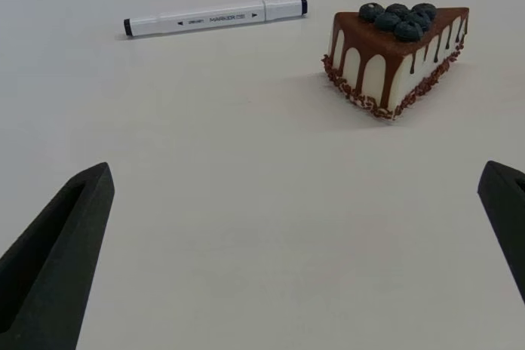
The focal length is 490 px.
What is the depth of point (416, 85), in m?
0.303
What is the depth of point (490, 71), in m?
0.338
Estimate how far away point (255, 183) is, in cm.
26.2
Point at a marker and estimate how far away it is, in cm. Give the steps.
Pixel: (260, 10)
Edge pixels: (125, 27), (307, 6)
Span in pixels = sqrt((307 - 125)**2 + (27 - 6)**2) = 183 px
Physical span ~ 15.1 cm
Depth = focal length * physical span / span in pixels = 490 * 15.1 / 183 = 40.4 cm
